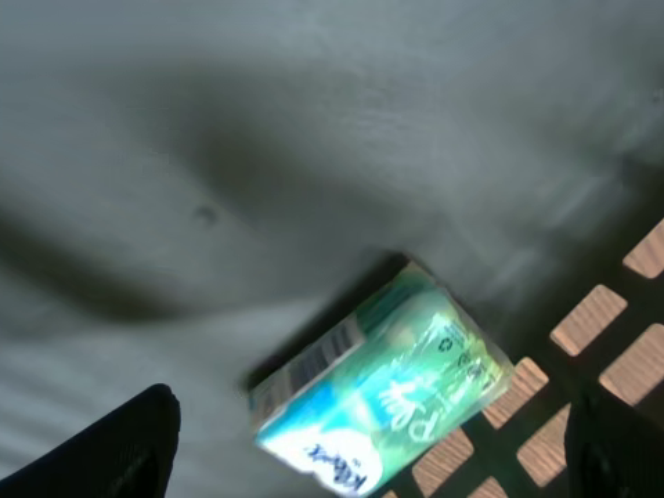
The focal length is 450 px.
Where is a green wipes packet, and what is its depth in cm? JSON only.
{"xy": [404, 371], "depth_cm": 13.3}
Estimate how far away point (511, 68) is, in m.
0.14
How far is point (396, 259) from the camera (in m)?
0.15
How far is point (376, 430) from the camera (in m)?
0.14
